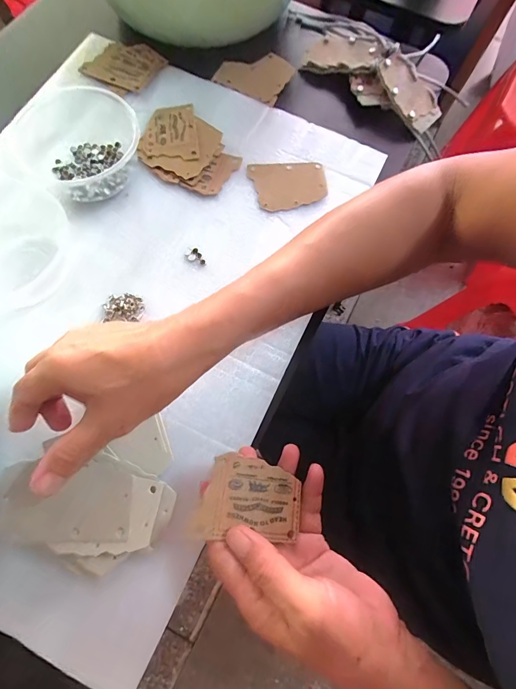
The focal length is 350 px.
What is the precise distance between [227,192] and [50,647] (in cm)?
39.4

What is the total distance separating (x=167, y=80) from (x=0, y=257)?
266 millimetres

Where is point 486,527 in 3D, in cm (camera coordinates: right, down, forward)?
(14.5, 11.6, 22.5)

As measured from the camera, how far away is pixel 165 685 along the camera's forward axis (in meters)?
0.85

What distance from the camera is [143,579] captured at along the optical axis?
25.6cm

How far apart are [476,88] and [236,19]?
1.63 meters

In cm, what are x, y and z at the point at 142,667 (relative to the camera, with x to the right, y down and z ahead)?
(-7.8, 21.7, 23.8)

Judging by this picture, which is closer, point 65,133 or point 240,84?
point 65,133

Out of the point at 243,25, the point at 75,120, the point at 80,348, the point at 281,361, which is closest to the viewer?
the point at 80,348

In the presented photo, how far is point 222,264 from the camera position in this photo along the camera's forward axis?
0.33 meters

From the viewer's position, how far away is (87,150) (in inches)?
14.26

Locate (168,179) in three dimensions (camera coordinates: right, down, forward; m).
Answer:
(-0.090, -0.166, 0.356)

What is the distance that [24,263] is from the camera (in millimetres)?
328

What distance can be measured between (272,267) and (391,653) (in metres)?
0.24

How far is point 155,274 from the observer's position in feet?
1.08

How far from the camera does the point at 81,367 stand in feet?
0.68

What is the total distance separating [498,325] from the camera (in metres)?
1.15

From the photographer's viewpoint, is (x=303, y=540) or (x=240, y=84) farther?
(x=240, y=84)

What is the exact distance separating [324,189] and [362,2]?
378mm

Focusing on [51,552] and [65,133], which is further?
[65,133]

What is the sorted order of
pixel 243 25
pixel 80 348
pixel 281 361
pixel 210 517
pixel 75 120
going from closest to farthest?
pixel 80 348 → pixel 210 517 → pixel 281 361 → pixel 75 120 → pixel 243 25

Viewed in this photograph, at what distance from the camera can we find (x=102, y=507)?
24.6cm

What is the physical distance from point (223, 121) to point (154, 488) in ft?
1.19
